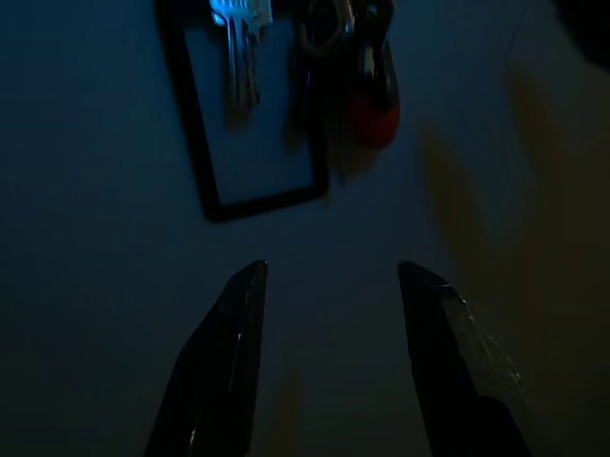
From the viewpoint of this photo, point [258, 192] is 187 mm away.
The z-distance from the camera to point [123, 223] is 170 mm.
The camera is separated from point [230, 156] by 176 mm.
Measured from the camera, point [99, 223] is 167 mm away.
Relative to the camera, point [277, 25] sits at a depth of 166 mm.
